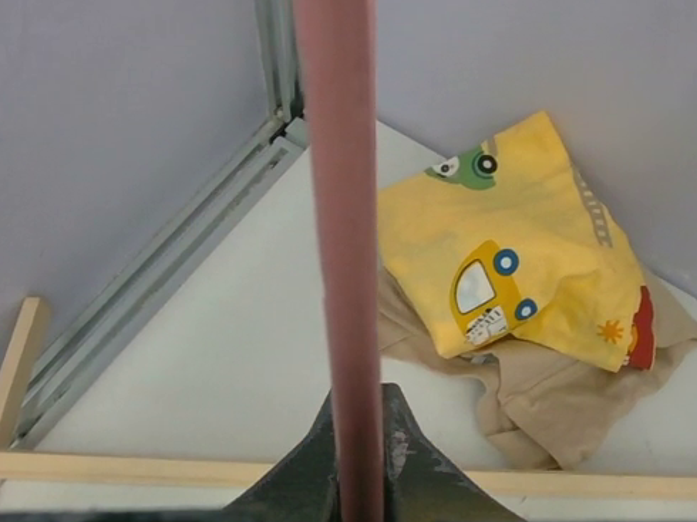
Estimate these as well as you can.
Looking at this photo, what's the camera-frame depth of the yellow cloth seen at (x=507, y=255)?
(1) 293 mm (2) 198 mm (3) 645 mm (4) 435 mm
(4)
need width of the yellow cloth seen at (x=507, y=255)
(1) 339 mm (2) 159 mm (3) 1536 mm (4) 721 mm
(2)
